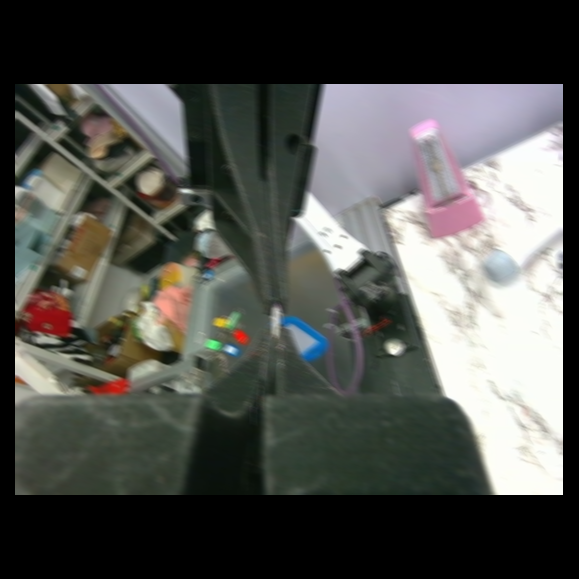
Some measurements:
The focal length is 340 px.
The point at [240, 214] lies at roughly 18.0cm from the camera.
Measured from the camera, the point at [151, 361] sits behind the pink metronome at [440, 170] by 146.1cm.
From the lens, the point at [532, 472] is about 40.2cm away.
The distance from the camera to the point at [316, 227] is 52.2cm.
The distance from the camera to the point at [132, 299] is 262.2cm.
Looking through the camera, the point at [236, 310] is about 86.0cm away.
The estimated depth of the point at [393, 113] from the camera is 63.2cm.
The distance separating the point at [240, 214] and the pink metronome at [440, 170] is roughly 48.3cm.
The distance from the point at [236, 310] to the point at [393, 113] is 55.9cm.
